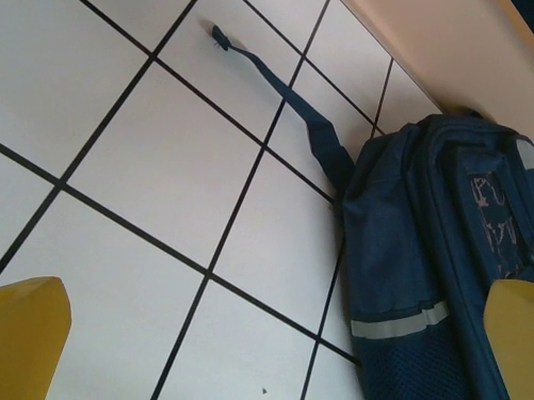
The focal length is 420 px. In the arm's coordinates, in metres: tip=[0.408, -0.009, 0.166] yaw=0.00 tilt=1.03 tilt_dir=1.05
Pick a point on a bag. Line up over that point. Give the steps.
Bag: pixel (449, 208)
Going straight down, the gripper lands at: (71, 306)
Gap right in the image: about 0.211 m
Gap up in the image: about 0.065 m
Image right, in the arm's axes = (cos(yaw), sin(yaw)) = (cos(0.00), sin(0.00)) = (1.000, 0.000)
Image up, in the arm's axes = (-sin(yaw), cos(yaw)) = (0.000, 1.000)
Move = gap right * image right + gap up * image up = 0.211 * (1.000, 0.000) + 0.065 * (0.000, 1.000) = (0.211, 0.065) m
Target = tip + move = (0.408, -0.009) + (0.211, 0.065) = (0.619, 0.056) m
Distance to move = sqrt(0.211^2 + 0.065^2) = 0.221 m
Lined up to begin with (within 0.02 m)? 0.221 >= 0.02, so no
